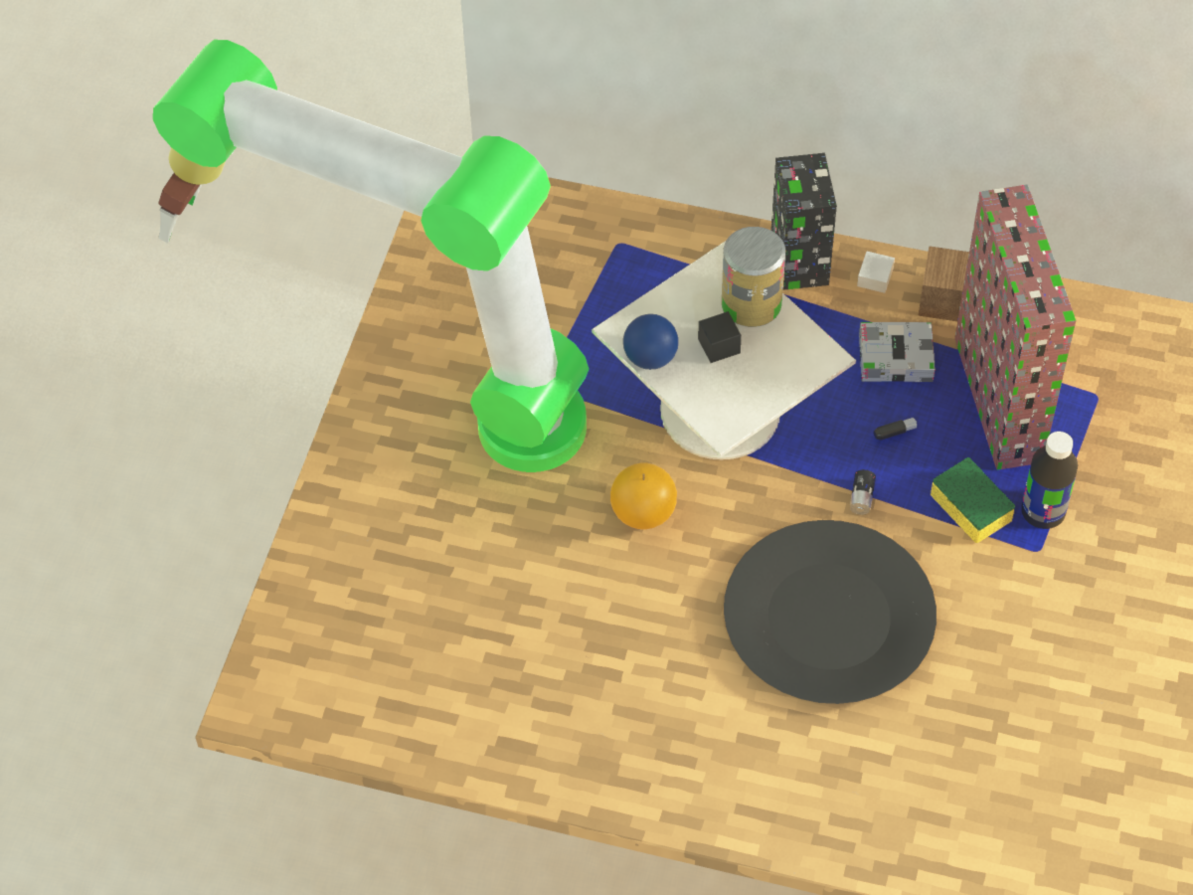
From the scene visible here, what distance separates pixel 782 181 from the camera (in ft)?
10.476

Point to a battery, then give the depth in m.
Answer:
(862, 492), 3.093 m

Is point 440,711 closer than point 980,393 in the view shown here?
Yes

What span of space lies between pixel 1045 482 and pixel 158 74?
205.0 cm

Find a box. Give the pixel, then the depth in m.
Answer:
(897,351), 3.209 m

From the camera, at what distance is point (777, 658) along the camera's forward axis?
2.986 m

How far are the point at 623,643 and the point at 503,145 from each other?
61.1cm

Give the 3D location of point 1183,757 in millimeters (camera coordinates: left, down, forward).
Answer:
(-673, 355, 2916)

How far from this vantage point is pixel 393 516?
311.6 cm

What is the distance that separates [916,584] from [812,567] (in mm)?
126

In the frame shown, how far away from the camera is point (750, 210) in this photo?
12.139 feet

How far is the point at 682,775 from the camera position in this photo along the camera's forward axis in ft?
9.557

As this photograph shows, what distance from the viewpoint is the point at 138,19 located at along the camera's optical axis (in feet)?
14.815

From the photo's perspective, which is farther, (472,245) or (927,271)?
(927,271)

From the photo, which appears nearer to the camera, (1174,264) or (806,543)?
(806,543)

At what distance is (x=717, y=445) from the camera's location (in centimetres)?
299.7

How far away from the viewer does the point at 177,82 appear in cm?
298.6

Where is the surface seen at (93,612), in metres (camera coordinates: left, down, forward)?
(0.757, 0.248, 3.833)

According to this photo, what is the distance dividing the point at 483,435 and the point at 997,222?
2.222ft
